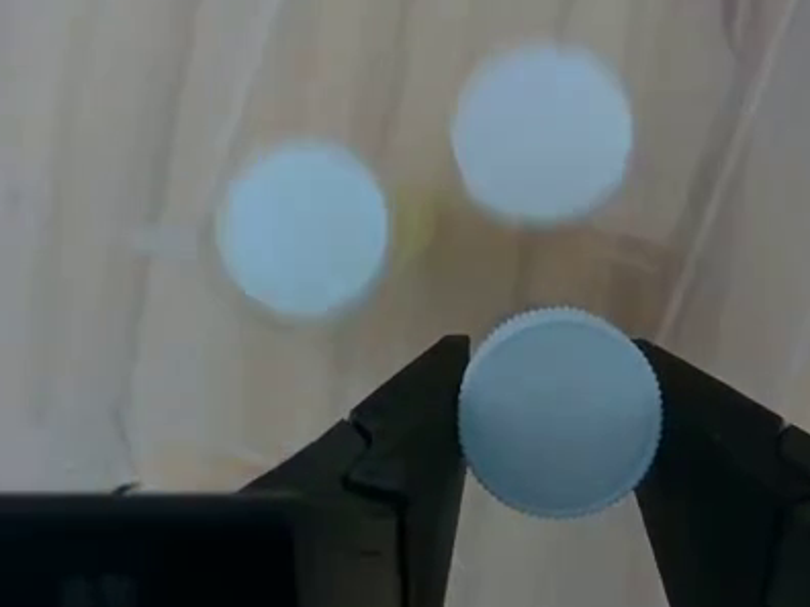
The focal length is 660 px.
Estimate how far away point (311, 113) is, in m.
0.16
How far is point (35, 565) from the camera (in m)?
0.04
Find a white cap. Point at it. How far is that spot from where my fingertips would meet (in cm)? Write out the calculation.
Where the fingertips would meet: at (557, 375), depth ≈ 11.0 cm
White cap: at (561, 413), depth ≈ 7.5 cm
Forward = object depth − fingertip depth = 7.5 − 11.0 = -3.5 cm
Right of the fingertips ≈ -0.3 cm
Down from the fingertips ≈ -0.2 cm
Total distance = √(forward² + right² + down²) = √((-3.5)² + (-0.3)² + (-0.2)²) = 3.5 cm
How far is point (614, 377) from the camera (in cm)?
7.6
